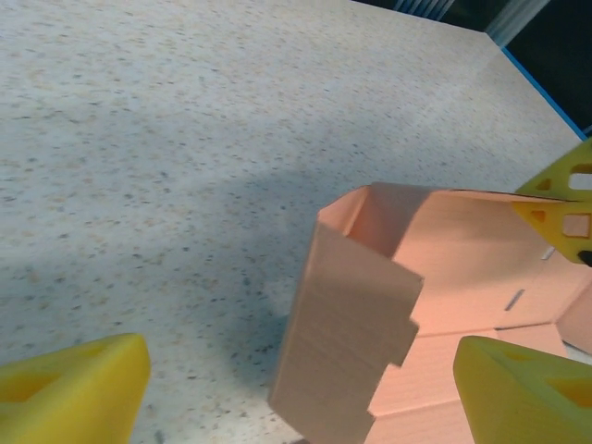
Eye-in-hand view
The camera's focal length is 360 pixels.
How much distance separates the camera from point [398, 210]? Approximately 13.2 cm.
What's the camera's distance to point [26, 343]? It's 15.1 cm away.
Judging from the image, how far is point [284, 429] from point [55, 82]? Roughly 24.5 cm.
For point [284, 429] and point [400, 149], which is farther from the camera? It's point [400, 149].
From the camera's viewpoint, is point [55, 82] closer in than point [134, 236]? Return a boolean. False
